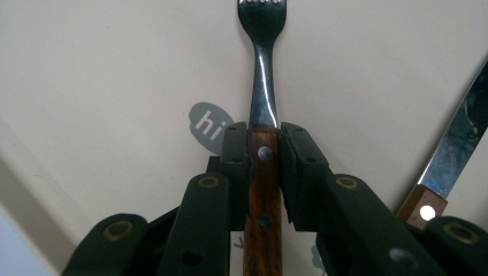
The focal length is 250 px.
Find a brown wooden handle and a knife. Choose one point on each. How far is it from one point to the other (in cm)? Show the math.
Brown wooden handle: at (262, 223), depth: about 8.8 cm
Knife: at (424, 205), depth: about 10.0 cm
Offset in the image plane: about 6.6 cm
Depth offset = 10.0 - 8.8 = 1.2 cm
Straight-line distance = sqrt(offset in the image plane^2 + depth offset^2) = sqrt(6.6^2 + 1.2^2) = 6.7 cm
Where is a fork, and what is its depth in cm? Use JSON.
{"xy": [261, 13], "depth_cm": 11.4}
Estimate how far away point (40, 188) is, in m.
0.112
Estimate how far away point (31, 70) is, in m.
0.120
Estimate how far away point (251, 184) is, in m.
0.090
